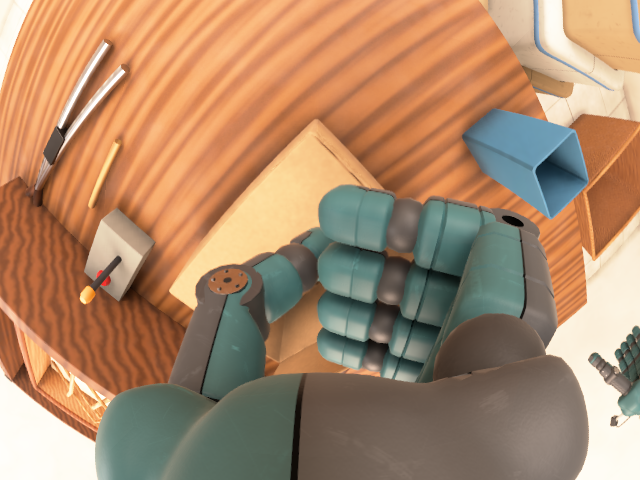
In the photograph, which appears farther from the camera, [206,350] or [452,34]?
[452,34]

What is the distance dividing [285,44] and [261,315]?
0.25m

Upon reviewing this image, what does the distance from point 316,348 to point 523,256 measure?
247 mm

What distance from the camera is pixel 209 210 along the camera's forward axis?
0.32 metres

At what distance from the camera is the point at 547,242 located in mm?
342

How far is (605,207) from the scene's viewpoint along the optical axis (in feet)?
2.76

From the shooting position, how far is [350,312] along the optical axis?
0.432ft

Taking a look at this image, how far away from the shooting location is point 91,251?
1.010 feet

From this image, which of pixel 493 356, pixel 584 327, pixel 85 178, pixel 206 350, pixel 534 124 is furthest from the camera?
pixel 584 327

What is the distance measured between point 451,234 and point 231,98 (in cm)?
26.2

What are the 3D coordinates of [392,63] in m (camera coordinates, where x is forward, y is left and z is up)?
(0.235, -0.074, 0.180)

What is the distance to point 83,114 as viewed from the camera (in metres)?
0.23

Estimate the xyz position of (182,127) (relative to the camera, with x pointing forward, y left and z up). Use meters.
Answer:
(0.268, 0.156, 0.127)

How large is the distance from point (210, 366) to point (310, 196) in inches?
5.91

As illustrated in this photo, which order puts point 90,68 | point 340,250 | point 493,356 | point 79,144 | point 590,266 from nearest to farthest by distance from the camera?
point 493,356
point 340,250
point 90,68
point 79,144
point 590,266

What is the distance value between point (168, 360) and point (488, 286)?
460mm

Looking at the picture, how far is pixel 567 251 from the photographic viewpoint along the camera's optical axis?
1.152ft

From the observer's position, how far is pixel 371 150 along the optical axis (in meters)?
0.28

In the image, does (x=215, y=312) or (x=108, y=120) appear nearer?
(x=215, y=312)

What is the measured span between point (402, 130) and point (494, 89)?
0.13 meters

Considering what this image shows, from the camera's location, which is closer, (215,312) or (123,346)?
(215,312)

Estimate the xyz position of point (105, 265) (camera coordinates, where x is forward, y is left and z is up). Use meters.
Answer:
(0.320, 0.316, -0.038)

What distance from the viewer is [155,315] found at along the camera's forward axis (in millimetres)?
401
